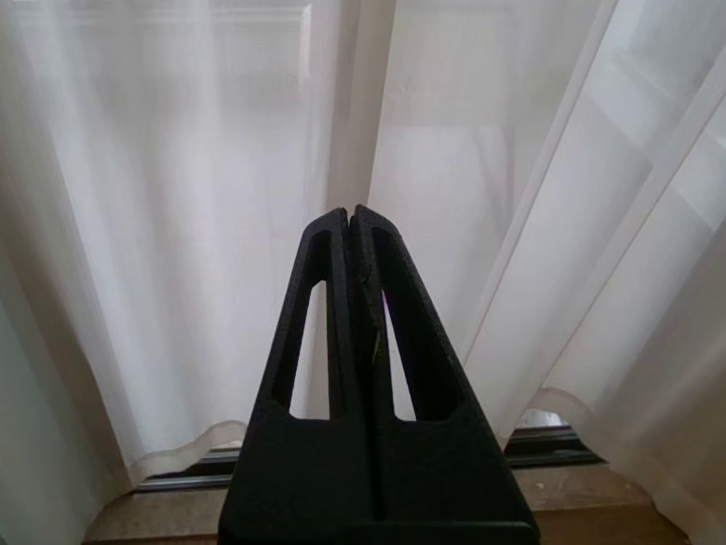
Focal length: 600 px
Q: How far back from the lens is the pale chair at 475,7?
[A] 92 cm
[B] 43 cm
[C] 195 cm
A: B
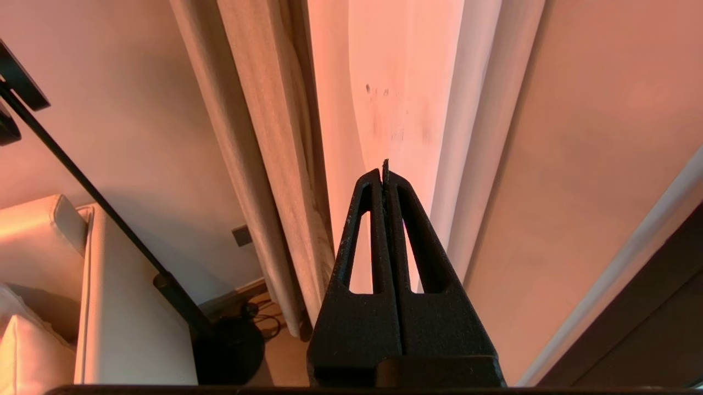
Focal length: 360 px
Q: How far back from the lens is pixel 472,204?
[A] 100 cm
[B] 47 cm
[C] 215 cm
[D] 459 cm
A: B
